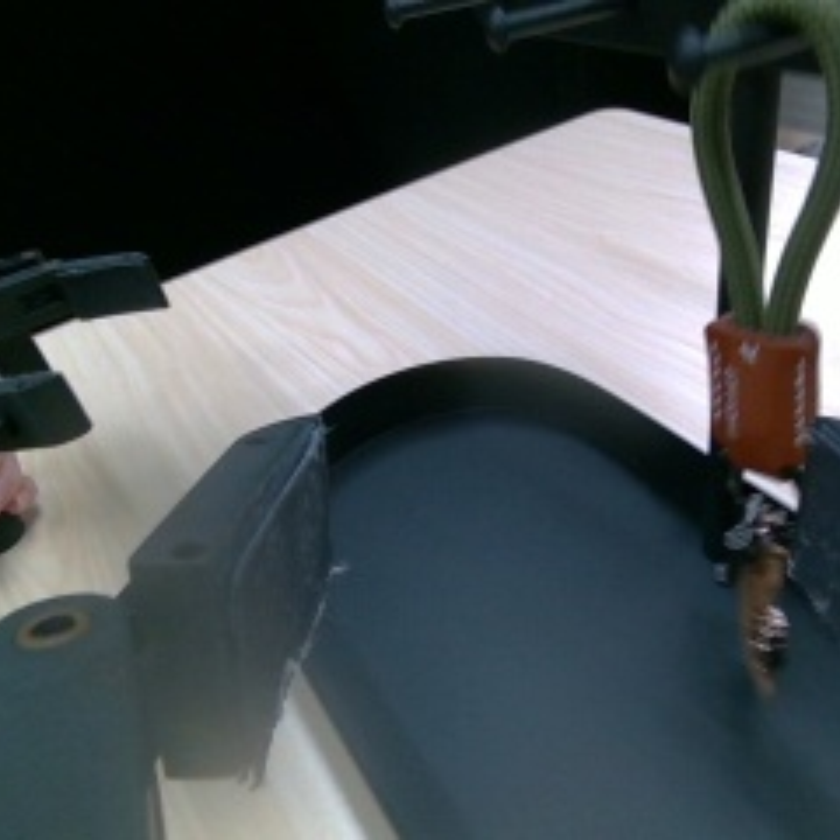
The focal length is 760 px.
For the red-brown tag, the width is 2.2cm.
